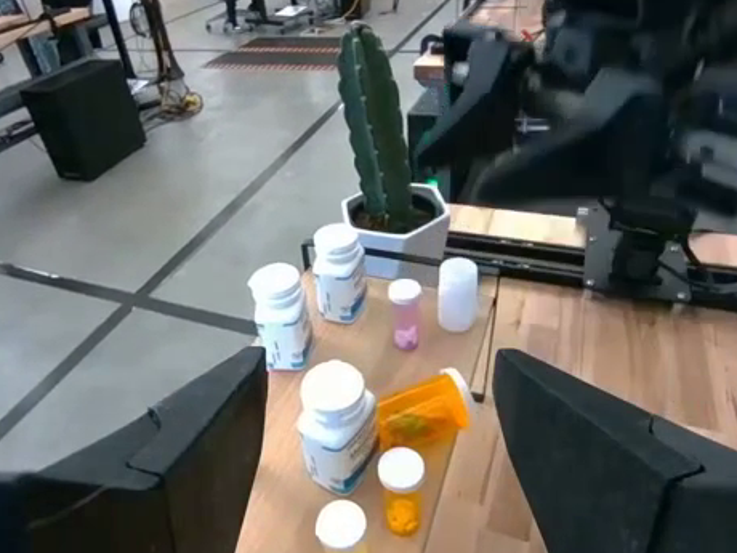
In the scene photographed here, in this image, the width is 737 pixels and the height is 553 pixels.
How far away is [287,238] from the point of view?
8.142 ft

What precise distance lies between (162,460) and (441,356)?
0.399m

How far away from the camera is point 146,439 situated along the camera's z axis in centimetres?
6.5

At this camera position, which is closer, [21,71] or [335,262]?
[335,262]

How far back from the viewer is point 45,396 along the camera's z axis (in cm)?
172.9

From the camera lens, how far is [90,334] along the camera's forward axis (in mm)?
1984

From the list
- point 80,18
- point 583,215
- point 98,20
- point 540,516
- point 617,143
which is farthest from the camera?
point 98,20

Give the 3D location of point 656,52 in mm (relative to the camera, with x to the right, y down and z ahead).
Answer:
(132, -103, 245)

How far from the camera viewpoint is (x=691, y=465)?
0.204 feet

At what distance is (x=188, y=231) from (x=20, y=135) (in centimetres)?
146.1

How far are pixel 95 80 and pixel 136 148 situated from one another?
1.712ft

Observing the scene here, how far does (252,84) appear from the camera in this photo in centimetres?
445.2

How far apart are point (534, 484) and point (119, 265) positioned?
257.0cm

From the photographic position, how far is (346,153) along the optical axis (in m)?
3.199

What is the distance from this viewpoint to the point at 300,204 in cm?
273.2

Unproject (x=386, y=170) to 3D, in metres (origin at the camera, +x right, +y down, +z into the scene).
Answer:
(0.021, -0.126, 0.623)

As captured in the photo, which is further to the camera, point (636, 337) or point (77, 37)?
point (77, 37)

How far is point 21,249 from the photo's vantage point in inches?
99.45

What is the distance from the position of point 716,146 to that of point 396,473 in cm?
22.4

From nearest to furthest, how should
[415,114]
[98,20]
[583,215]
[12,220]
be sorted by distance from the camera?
[583,215] → [415,114] → [12,220] → [98,20]

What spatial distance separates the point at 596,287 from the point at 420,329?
0.355 meters

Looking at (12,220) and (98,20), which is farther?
(98,20)

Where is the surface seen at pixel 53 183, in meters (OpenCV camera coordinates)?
(-1.950, -0.575, 3.113)
